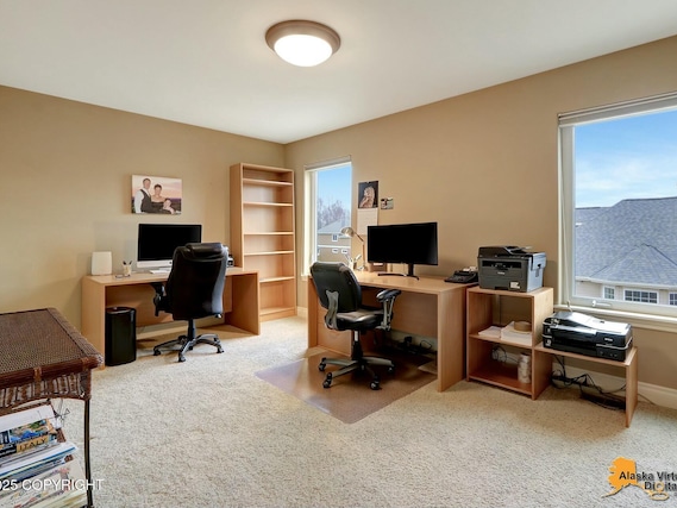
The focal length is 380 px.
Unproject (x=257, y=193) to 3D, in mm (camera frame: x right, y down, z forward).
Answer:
(-1082, -817, 5154)

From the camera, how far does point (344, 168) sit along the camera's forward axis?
4778 mm

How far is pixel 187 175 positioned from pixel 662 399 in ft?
16.0

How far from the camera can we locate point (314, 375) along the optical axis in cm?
311

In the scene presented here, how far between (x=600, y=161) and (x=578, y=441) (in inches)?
78.2

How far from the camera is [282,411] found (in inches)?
98.4

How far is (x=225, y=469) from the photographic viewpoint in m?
1.90

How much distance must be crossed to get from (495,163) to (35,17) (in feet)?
11.0

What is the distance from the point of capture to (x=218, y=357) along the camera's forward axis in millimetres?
3631

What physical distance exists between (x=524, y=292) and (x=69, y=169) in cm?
422

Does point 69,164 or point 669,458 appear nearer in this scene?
point 669,458

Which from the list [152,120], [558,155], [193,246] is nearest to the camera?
[558,155]

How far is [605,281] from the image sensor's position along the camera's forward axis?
276cm

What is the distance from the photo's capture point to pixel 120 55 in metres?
2.80

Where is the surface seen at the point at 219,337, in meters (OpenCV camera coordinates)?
(-1.33, 0.94, 4.32)

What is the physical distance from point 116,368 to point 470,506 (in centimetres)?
309

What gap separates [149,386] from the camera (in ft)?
9.80

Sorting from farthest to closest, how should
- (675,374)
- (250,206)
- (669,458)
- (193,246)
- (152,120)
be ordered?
(250,206) → (152,120) → (193,246) → (675,374) → (669,458)

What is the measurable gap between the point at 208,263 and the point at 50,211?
5.24 feet

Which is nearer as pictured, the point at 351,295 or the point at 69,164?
the point at 351,295

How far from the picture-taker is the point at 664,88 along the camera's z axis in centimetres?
239

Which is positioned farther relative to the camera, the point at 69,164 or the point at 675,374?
the point at 69,164

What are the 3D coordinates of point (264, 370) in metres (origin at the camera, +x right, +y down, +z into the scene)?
(-0.62, 0.99, 3.26)
